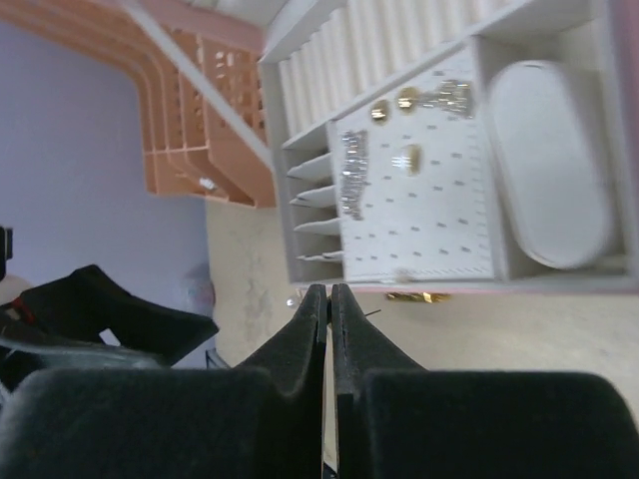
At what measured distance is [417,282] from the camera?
0.671 feet

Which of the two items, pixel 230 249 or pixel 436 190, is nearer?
pixel 436 190

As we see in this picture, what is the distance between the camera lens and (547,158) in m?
0.139

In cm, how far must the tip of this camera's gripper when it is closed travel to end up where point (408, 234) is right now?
7.4

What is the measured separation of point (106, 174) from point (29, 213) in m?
0.118

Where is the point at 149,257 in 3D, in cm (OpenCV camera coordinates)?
(-28.1, 3.1, 72.5)

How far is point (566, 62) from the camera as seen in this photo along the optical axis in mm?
172

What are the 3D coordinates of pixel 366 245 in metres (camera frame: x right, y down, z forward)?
(0.026, 0.004, 0.236)

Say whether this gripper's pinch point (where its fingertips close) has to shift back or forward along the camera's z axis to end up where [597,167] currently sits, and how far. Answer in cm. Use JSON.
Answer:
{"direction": "back", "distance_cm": 2.3}

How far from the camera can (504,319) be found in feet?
0.848

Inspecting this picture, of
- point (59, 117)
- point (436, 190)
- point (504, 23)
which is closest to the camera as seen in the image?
point (504, 23)

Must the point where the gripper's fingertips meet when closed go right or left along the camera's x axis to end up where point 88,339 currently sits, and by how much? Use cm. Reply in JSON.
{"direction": "left", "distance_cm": 16.8}

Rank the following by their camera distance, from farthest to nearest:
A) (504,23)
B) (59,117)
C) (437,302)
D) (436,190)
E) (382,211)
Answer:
1. (59,117)
2. (437,302)
3. (382,211)
4. (436,190)
5. (504,23)

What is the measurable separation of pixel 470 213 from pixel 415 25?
0.313 ft

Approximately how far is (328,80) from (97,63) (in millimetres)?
538

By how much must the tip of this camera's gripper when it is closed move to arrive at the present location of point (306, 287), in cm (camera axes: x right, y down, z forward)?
(-1.3, 1.6, 14.9)

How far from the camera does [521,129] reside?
0.146 meters

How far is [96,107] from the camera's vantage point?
663mm

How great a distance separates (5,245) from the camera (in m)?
0.306

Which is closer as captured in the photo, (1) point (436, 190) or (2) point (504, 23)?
(2) point (504, 23)

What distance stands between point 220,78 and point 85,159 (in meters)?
0.356

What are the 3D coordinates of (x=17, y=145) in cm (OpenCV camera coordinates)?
(-42.4, -13.2, 62.0)

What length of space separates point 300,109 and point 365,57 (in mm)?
74

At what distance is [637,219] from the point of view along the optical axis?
11.9 centimetres

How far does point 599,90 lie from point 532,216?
0.140ft

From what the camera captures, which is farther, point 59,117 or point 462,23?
point 59,117

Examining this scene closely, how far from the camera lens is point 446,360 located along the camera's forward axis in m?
0.302
